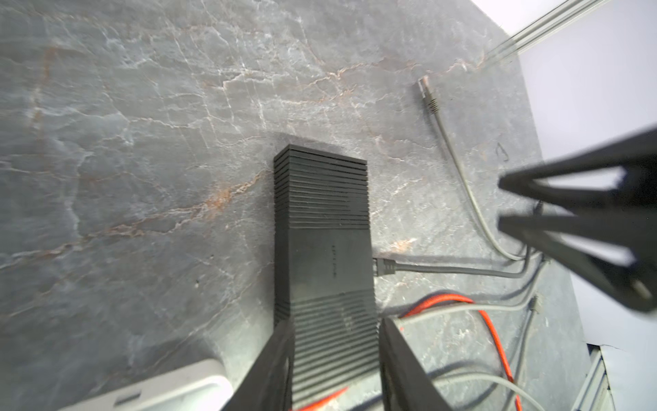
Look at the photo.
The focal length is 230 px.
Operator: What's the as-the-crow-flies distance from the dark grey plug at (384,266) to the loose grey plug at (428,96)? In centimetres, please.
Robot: 20.9 centimeters
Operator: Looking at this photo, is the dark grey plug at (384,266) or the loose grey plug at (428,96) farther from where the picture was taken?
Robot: the loose grey plug
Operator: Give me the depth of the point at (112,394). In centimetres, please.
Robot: 10.3 centimeters
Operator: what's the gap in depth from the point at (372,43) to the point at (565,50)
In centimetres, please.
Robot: 29.0 centimeters
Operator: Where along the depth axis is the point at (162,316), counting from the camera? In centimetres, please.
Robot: 11.9 centimeters
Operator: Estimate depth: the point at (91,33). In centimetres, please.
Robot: 12.3 centimeters
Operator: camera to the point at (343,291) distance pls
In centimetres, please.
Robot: 15.1 centimeters
